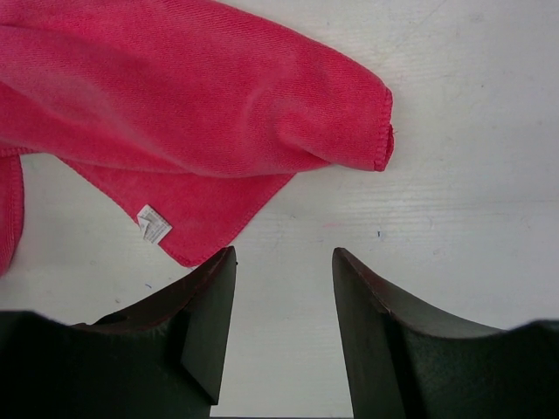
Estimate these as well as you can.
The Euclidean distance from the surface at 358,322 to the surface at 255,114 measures fifteen centimetres.
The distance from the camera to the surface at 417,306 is eight centimetres.
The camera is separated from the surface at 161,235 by twenty-five centimetres.
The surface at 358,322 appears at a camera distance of ten centimetres.
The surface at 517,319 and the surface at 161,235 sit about twenty-seven centimetres from each other.
